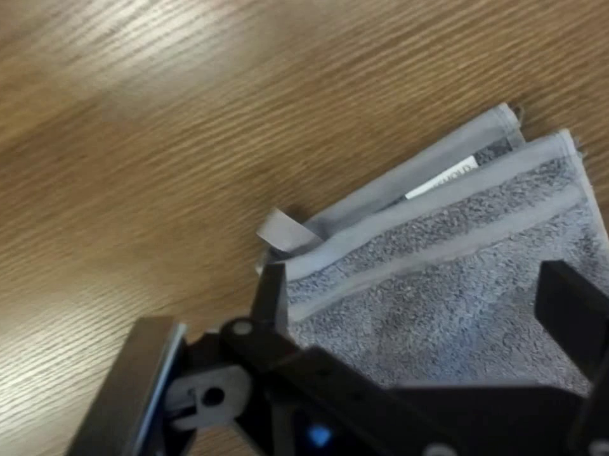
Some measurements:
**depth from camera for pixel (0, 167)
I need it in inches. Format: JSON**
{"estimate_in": 10.8}

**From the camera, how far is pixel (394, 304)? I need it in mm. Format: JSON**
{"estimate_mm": 258}

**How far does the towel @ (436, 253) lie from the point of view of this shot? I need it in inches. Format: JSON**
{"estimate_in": 9.7}

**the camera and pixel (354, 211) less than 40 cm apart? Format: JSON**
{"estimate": true}

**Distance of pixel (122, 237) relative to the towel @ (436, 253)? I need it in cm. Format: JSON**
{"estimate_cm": 18.2}

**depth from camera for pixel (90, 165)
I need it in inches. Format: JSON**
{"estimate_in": 10.6}

